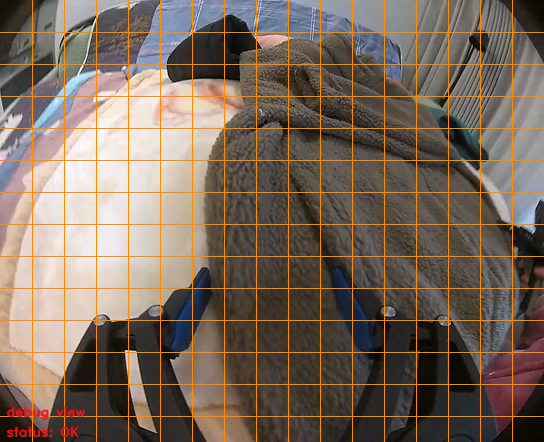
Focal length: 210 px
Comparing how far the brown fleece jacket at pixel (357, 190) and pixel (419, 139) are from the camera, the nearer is the brown fleece jacket at pixel (357, 190).
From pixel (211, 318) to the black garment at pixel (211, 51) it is 424 mm.
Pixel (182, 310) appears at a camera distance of 75 mm.
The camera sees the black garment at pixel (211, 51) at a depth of 292 mm.
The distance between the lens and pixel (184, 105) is 246 mm.
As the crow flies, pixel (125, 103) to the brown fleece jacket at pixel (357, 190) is 432 mm.
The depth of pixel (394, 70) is 925 mm.
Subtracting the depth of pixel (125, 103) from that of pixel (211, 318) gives -191 mm.
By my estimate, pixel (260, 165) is 138 mm from the camera.
